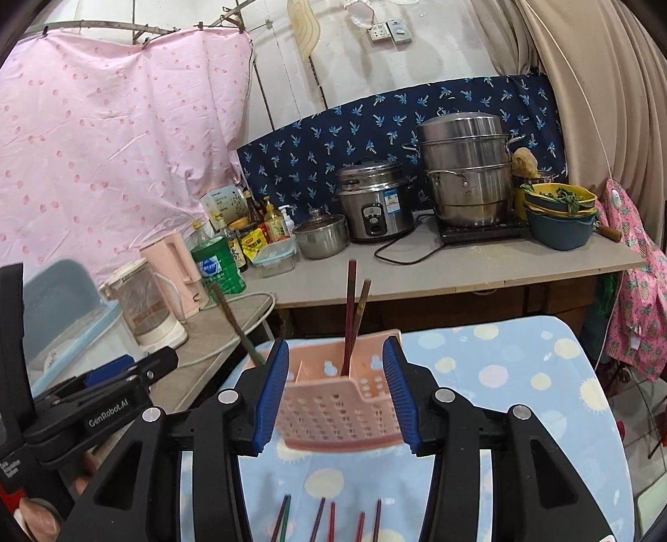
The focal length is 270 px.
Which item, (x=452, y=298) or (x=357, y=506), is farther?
(x=452, y=298)

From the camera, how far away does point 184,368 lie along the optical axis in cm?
46.2

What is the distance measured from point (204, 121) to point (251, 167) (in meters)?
0.348

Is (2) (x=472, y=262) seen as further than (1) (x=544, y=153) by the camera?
No

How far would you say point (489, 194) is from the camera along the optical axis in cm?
61.7

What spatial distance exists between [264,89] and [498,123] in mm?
1068

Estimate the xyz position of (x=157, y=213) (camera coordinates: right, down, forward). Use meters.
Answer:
(-0.593, -0.199, 0.746)

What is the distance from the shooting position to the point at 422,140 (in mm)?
680

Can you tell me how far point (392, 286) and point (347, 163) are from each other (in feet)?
2.176

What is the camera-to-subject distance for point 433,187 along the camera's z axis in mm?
718

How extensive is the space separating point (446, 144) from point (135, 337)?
0.945 metres

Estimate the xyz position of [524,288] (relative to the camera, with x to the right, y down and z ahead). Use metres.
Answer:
(0.516, 0.042, 0.589)

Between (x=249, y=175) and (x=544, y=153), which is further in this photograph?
(x=249, y=175)

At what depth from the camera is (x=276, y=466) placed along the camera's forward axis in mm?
295

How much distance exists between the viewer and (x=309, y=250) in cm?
90.0

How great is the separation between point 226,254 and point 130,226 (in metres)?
0.341

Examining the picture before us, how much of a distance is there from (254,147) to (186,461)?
1217 mm

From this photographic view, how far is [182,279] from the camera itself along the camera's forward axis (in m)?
0.662

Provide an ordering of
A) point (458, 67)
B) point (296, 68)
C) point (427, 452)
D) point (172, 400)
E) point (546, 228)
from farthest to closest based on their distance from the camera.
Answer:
1. point (296, 68)
2. point (458, 67)
3. point (546, 228)
4. point (172, 400)
5. point (427, 452)

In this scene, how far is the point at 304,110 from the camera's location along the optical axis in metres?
1.080

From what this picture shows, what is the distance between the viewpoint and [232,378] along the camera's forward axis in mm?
503

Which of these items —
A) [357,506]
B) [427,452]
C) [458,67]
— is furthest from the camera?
[458,67]

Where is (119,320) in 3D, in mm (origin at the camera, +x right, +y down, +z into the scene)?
(-388, 86, 361)
